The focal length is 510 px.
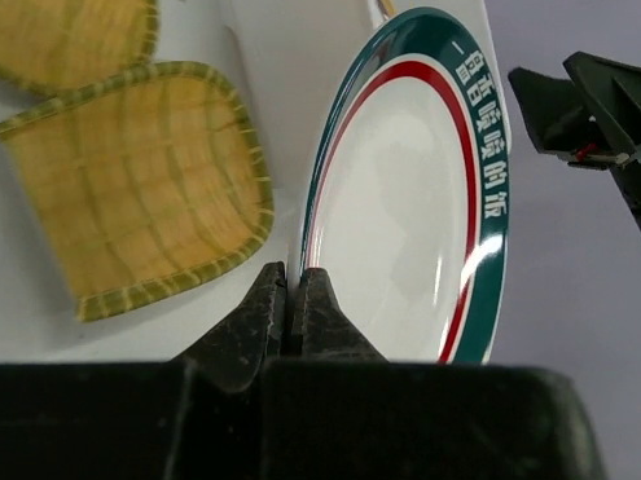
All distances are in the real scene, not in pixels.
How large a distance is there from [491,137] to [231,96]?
253 millimetres

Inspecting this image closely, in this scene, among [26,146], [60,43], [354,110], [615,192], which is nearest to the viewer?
[354,110]

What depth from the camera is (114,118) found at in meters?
0.352

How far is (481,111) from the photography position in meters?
0.241

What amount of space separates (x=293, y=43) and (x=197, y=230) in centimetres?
17.8

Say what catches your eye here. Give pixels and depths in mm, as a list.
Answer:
- squarish woven plate (139, 184): 376 mm

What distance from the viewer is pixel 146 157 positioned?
386mm

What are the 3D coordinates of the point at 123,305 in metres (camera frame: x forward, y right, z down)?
(0.328, -0.127, 0.042)

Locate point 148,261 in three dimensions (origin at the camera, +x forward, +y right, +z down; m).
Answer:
(0.360, -0.122, 0.015)

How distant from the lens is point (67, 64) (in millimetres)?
333

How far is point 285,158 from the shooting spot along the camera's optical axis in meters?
0.474

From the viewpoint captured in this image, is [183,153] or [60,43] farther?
[183,153]

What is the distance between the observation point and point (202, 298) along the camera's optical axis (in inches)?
16.77

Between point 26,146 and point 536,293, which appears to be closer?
point 26,146

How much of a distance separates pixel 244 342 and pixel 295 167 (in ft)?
1.292

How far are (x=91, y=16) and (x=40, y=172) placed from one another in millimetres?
131

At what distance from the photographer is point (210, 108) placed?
1.399 ft

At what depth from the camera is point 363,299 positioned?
21.1cm
